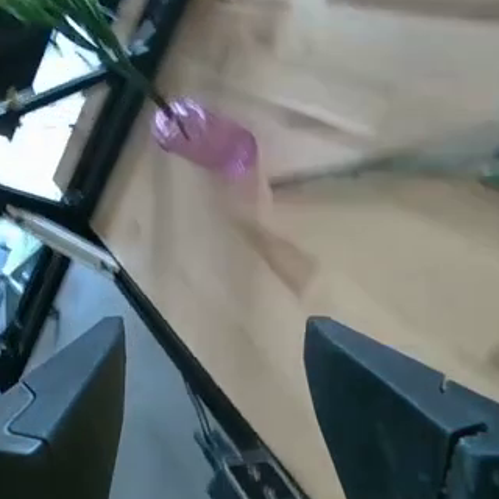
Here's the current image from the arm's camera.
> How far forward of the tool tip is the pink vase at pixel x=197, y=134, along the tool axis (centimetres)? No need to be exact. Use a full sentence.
The axial distance from the jaws to the pink vase at pixel x=197, y=134 is 37 centimetres.
